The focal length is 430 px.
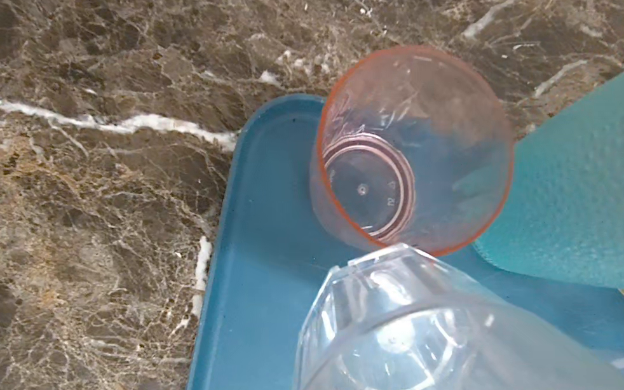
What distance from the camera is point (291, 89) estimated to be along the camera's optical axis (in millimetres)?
241

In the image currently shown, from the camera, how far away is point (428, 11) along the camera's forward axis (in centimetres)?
26.2

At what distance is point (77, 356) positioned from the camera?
203 mm

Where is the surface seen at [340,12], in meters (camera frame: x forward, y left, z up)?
(0.253, -0.015, 0.097)

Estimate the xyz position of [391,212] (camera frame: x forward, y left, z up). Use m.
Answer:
(0.229, -0.041, -0.009)

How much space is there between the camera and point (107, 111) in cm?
22.2

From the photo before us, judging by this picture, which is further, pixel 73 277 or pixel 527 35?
pixel 527 35

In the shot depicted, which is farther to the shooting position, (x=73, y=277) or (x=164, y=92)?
(x=164, y=92)

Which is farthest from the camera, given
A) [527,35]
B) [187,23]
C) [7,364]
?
[527,35]

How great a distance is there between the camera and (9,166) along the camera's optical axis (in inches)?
8.25

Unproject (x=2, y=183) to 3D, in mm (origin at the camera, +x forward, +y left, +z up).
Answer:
(208, 157, 5)

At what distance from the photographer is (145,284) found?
214mm

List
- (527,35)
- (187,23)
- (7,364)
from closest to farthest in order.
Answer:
(7,364) → (187,23) → (527,35)

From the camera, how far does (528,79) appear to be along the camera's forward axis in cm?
26.8

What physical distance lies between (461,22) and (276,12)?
110 millimetres

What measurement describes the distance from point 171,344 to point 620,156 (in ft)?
0.655

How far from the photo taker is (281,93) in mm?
240

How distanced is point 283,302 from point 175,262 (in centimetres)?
6.0

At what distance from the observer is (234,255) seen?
0.218 m

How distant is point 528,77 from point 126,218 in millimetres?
243

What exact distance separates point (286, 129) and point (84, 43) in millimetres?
115

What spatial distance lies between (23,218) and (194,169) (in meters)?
0.088

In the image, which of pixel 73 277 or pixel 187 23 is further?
pixel 187 23
